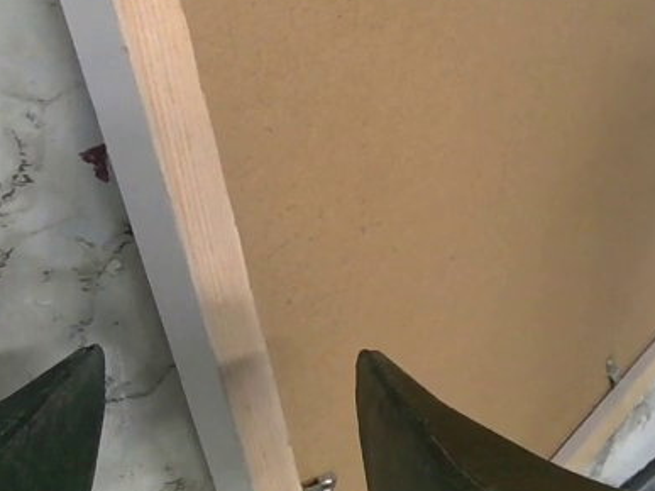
By what amount is the spot at pixel column 454, row 80 deeper than the spot at pixel column 227, row 270 (inches)? 2.7 inches.
In three-dimensional space, how far apart are the spot at pixel column 180, row 197 and the spot at pixel column 227, row 270 (inches)? 0.8 inches.
How far is the spot at pixel column 180, row 197 from where the picture was taken (inches)? 5.4 inches.
Which is the more distant of the spot at pixel column 454, row 204 and the spot at pixel column 77, row 469? The spot at pixel column 454, row 204.
Quick sanity check: the spot at pixel column 642, row 105 more than 30 inches out from the camera? (yes/no) No.
